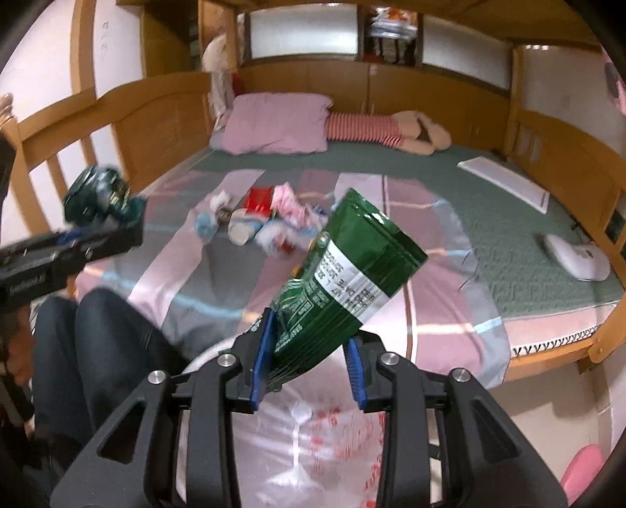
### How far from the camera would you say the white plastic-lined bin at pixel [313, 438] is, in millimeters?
336 millimeters.

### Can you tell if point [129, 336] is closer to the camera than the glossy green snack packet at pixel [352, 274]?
No.

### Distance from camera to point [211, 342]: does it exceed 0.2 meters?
Yes.

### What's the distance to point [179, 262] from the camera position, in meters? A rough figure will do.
0.47 meters.

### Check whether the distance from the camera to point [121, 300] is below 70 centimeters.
Yes.

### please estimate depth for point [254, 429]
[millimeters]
323 millimeters.

